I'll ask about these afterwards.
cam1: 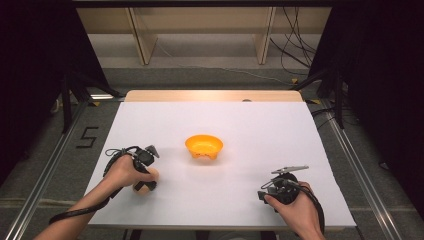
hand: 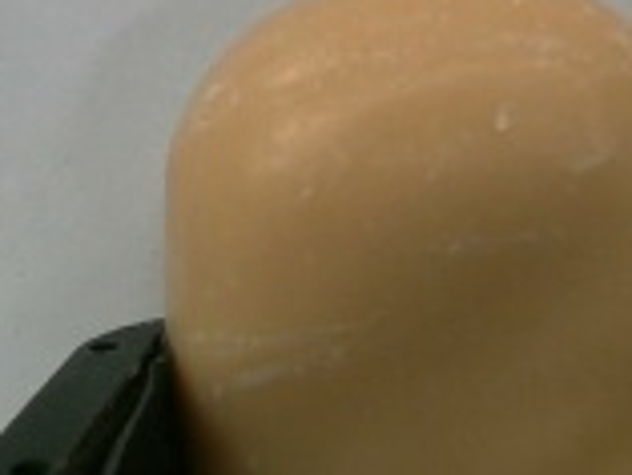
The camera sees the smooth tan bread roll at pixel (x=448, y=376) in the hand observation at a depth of 7.7 centimeters.
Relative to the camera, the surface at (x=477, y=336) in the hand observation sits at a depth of 7.7 centimeters.
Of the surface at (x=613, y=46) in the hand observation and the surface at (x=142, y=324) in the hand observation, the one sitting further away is the surface at (x=142, y=324) in the hand observation.
